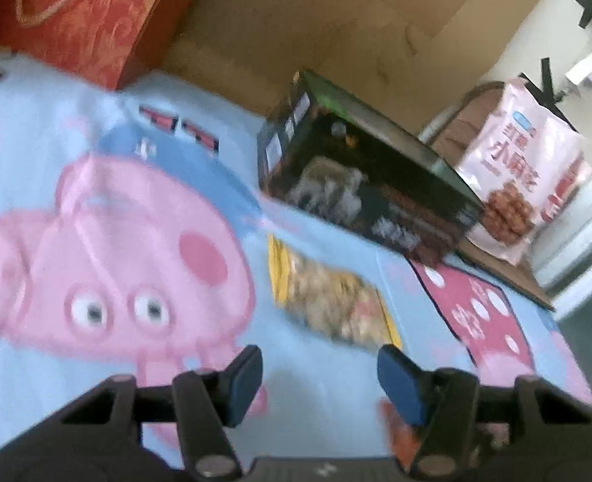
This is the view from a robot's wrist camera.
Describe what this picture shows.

A black two-fingered gripper reaches toward a small yellow-edged packet on a cartoon-printed cloth, with a dark box behind it and a pink and white snack bag off to the right.

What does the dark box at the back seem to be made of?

Printed cardboard

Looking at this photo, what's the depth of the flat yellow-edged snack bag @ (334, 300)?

20.5 cm.

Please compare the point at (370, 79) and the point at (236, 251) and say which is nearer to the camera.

The point at (236, 251).

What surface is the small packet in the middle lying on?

A light blue cloth with pink cartoon pig prints

